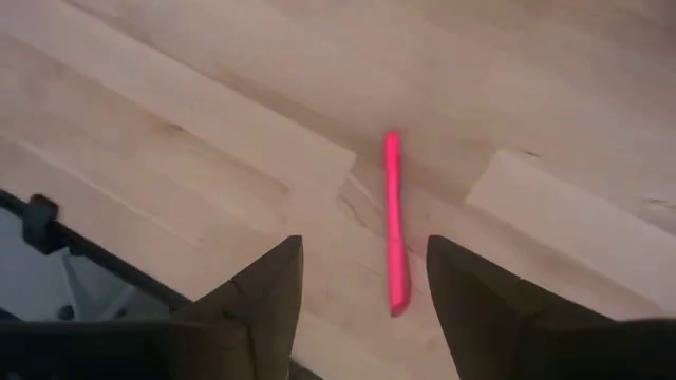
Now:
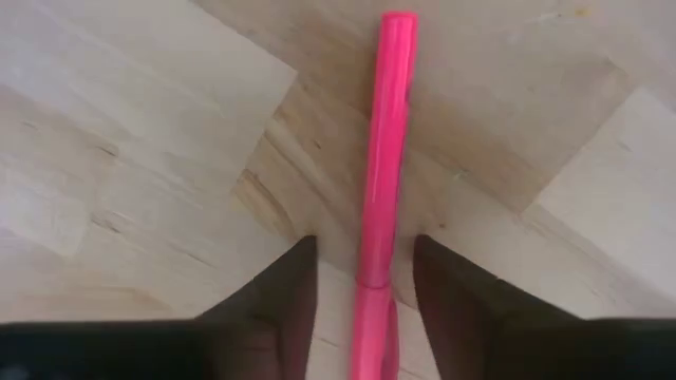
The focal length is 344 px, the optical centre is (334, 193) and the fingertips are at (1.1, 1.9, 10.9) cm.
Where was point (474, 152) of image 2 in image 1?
[435, 182]
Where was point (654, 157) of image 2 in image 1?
[515, 177]
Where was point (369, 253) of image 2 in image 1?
[390, 225]
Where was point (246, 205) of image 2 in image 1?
[340, 209]
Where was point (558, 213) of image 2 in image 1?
[478, 205]
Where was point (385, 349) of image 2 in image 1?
[401, 273]
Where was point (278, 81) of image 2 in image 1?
[348, 158]
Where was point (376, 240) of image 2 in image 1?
[392, 219]
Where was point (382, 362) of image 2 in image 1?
[403, 280]
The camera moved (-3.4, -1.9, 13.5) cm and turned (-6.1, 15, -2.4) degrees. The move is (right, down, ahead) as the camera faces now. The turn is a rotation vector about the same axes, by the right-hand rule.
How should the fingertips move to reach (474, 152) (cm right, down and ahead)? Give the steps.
In image 1: (435, 182)
Lens distortion: small
With the camera's turn undone = (435, 182) rotated by (6.1, -15, 2.4) degrees = (344, 148)
Disparity in x = 344 − 474 = -130 px
Pixels from centre = 344 − 334 = 10 px
Depth = (focal length × move right − pixels from centre × move ahead) ÷ disparity = (344 × (-3.4) − 10 × 13.5) ÷ (-130) = (-1169.6 − 135) ÷ (-130) = -1304.6 ÷ (-130) = 10.0 cm
Right of the camera = (x − centre x) × depth ÷ focal length = (474 − 334) × 10.0 ÷ 344 = 4.1 cm
Down from the camera = (y − centre y) × depth ÷ focal length = (152 − 193) × 10.0 ÷ 344 = -1.2 cm
Offset = (right, down, depth) − fingertips = (4.1, -1.2, 10.0) − (1.1, 1.9, 10.9) = (3.0, -3.1, -0.9) cm
If I closed now, would that point be between the fingertips? no
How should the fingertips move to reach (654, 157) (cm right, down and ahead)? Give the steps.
In image 1: (515, 177)
Lens distortion: small
With the camera's turn undone = (515, 177) rotated by (6.1, -15, 2.4) degrees = (414, 148)
Disparity in x = 414 − 654 = -240 px
Pixels from centre = 414 − 334 = 80 px
Depth = (focal length × move right − pixels from centre × move ahead) ÷ disparity = (344 × (-3.4) − 80 × 13.5) ÷ (-240) = (-1169.6 − 1080) ÷ (-240) = -2249.6 ÷ (-240) = 9.4 cm
Right of the camera = (x − centre x) × depth ÷ focal length = (654 − 334) × 9.4 ÷ 344 = 8.7 cm
Down from the camera = (y − centre y) × depth ÷ focal length = (157 − 193) × 9.4 ÷ 344 = -1.0 cm
Offset = (right, down, depth) − fingertips = (8.7, -1.0, 9.4) − (1.1, 1.9, 10.9) = (7.6, -2.9, -1.5) cm
If I closed now, would that point be between the fingertips? no
